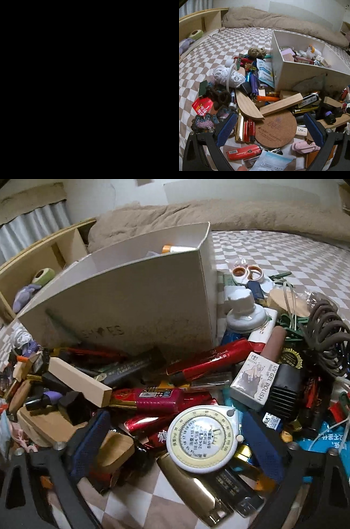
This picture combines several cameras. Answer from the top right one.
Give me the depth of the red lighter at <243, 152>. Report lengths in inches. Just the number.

4.3

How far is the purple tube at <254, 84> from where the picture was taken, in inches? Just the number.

7.9

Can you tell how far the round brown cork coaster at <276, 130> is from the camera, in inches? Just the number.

5.7

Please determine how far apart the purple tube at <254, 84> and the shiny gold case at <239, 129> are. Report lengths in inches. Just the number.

4.4

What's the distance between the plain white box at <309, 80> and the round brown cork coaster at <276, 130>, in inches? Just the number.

5.4

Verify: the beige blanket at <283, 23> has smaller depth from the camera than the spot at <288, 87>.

No.

